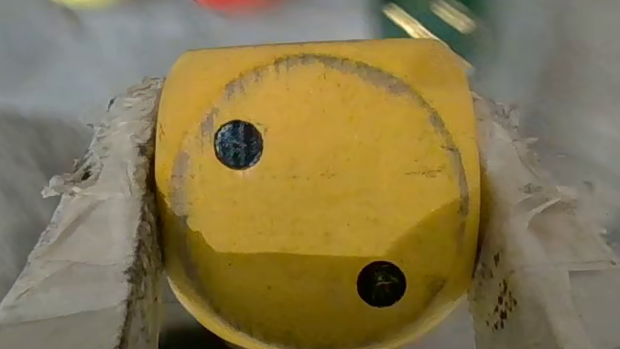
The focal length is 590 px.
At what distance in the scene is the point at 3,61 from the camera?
381mm

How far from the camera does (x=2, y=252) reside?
1.658 ft

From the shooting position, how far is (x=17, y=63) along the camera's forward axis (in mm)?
380

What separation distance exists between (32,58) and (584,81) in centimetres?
33.8

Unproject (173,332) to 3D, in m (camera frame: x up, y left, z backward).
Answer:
(-0.133, 0.117, -0.496)

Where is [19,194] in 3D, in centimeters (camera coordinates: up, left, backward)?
(-1.7, 23.6, -45.7)

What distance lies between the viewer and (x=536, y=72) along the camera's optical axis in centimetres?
32.6

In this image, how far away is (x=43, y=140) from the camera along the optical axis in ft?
1.368

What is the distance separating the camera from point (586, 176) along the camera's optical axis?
36.0 centimetres

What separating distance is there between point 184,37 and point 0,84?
0.501 feet

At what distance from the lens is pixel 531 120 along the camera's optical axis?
13.48 inches

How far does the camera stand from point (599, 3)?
0.299 meters

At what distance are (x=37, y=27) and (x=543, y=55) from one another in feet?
0.996

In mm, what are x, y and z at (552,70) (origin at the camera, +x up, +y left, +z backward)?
(56, -129, -324)

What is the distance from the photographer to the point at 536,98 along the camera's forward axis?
33.5 cm
